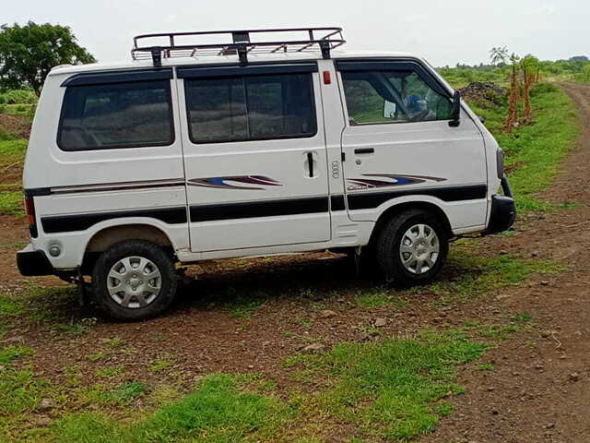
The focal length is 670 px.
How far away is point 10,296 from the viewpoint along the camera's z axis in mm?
6652

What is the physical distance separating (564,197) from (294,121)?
5.82m

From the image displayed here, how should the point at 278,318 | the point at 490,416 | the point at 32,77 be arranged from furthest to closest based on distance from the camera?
the point at 32,77, the point at 278,318, the point at 490,416

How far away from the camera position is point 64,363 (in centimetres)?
485

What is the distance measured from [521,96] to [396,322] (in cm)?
2840

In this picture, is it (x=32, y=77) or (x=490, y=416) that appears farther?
(x=32, y=77)

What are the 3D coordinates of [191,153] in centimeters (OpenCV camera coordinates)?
(-86, -56, 553)

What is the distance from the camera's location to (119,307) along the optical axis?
5.61m

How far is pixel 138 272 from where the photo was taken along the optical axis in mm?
5629

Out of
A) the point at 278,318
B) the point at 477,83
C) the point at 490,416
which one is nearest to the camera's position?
the point at 490,416

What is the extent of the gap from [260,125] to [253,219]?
0.80 meters

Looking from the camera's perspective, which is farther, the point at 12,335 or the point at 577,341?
the point at 12,335

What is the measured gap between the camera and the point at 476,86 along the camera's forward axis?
99.1ft

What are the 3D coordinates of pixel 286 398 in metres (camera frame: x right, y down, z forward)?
(-0.05, 1.09, 4.11)

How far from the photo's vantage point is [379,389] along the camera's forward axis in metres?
4.10

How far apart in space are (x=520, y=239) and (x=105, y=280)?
15.3 feet

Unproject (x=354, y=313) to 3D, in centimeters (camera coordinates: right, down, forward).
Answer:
(50, 77, 557)

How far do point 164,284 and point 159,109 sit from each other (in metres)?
1.48

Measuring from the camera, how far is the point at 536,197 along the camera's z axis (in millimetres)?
10219

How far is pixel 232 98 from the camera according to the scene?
18.5 ft

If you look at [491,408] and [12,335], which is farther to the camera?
[12,335]

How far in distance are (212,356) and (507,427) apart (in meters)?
2.13

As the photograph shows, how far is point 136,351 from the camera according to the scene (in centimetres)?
500
